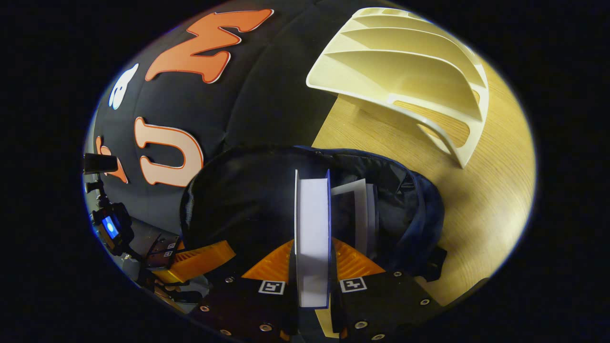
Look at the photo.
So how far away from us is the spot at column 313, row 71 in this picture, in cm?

approximately 19 centimetres

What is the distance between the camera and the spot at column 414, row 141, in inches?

approximately 8 inches

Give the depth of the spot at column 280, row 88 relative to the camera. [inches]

approximately 14 inches

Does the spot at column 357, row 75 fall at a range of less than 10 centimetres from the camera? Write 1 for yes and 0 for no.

0

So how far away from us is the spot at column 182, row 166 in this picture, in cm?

approximately 38 centimetres

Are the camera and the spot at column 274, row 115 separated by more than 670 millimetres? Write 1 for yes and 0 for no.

0

